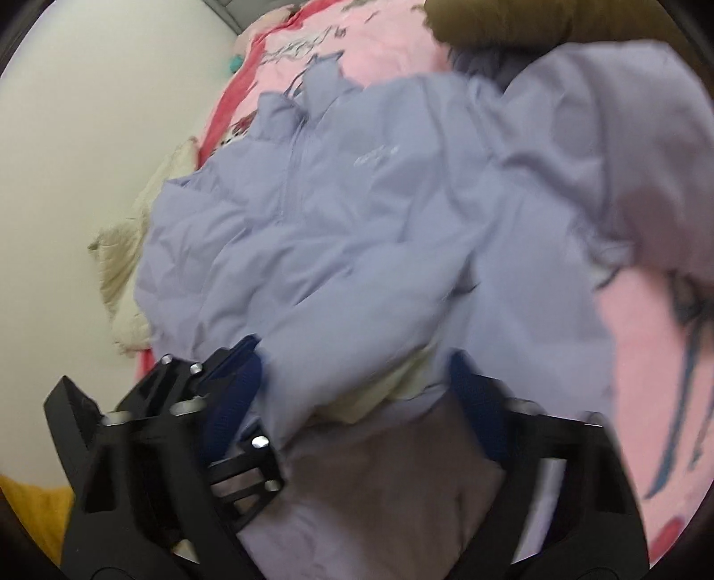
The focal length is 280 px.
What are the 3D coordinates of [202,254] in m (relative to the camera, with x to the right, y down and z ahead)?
(-0.146, -0.028, 0.234)

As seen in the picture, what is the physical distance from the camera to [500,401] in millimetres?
71

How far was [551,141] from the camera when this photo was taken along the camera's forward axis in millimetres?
142

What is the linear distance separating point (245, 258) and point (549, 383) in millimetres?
212

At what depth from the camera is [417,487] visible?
0.132 m

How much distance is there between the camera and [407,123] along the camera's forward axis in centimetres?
22.5

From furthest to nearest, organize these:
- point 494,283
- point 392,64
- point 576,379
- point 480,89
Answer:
point 392,64, point 480,89, point 494,283, point 576,379

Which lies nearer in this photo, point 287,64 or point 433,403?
point 433,403

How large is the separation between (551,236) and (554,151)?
0.073 meters

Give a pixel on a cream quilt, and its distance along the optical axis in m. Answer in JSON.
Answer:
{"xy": [130, 250], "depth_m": 0.539}

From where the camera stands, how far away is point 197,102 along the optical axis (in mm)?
832

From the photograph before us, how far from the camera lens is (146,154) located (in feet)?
2.114

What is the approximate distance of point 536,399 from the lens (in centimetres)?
10.4

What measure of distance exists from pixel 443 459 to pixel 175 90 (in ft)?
4.304

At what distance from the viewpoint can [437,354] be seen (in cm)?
14.4

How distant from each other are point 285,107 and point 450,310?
1.159 feet

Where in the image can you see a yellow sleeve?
(31, 504)

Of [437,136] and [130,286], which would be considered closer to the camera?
[437,136]

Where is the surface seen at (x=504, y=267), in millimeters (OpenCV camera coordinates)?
(86, -10, 144)
